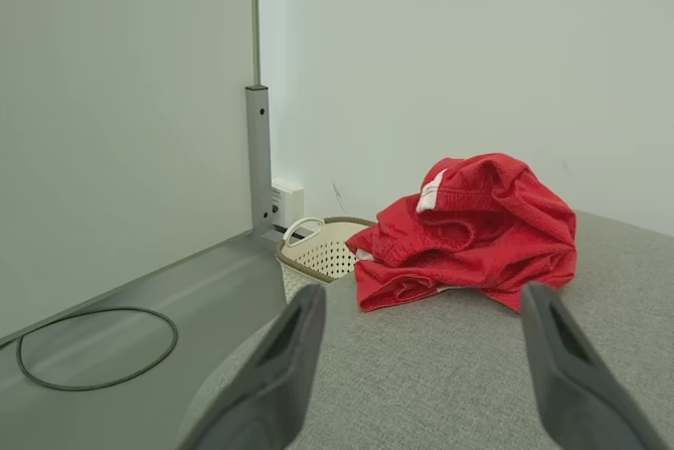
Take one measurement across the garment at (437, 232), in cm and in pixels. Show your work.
Actual size ~ 17.7 cm
Edge pixels: (357, 232), (575, 232)
Size in the image = 575 - 357 = 218 px
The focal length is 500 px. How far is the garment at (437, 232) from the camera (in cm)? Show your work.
Distance = focal length * actual size / size in the image = 500 * 17.7 / 218 = 40.6 cm
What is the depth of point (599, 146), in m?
0.70
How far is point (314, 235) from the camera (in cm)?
96.5
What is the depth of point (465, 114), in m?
0.79
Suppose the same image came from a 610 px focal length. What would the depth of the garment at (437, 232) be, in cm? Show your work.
Distance = focal length * actual size / size in the image = 610 * 17.7 / 218 = 49.5 cm
